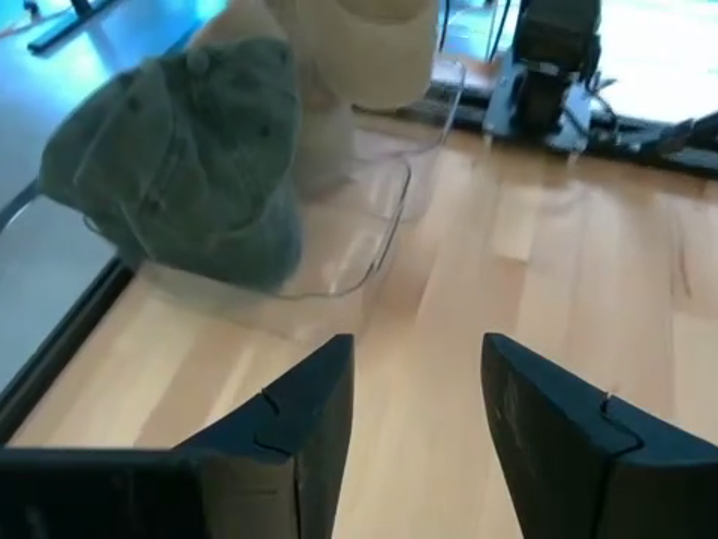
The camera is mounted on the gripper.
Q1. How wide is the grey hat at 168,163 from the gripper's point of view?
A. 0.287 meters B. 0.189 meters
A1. B

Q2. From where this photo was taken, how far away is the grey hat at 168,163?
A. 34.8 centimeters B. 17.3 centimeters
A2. A

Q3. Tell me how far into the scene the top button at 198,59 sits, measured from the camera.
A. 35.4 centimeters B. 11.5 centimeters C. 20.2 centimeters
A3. A

